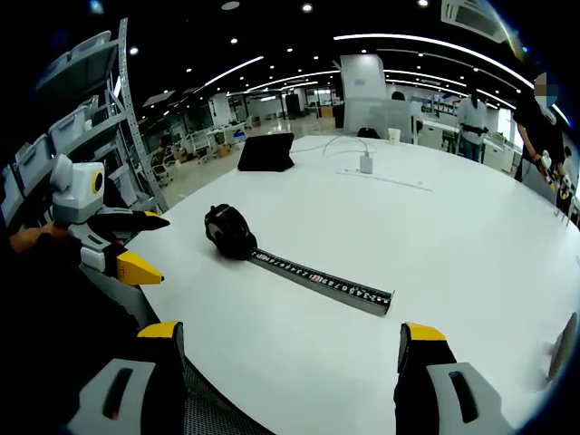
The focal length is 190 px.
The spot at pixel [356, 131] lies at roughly 107.4 centimeters from the camera.
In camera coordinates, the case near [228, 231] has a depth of 28.9 centimeters.
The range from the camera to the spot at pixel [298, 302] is 23.7 centimeters.
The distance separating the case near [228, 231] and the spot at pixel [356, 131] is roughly 113.6 centimeters.
